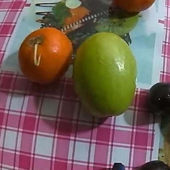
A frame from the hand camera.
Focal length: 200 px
Input: Need to know if the surface at x=104, y=49 is further from the camera than the surface at x=66, y=74.
Output: No.
Input: What is the depth value of the surface at x=61, y=118? (in inches) Roughly is fine. Don't use digits.
Output: Five inches.
Input: Find the depth of the surface at x=89, y=120. (in inches) Roughly is fine. Don't use digits.
Output: Five inches.
Input: Estimate the camera's range to the surface at x=34, y=46. (in inches) Roughly is fine. Don't use digits.
Output: Five inches.
Input: What's the camera's distance to the surface at x=111, y=164? (in inches) Roughly is fine. Don't use digits.
Output: Five inches.
Input: Depth of the surface at x=94, y=84 from the viewer? (in inches) Roughly is fine. Don't use digits.
Output: Four inches.
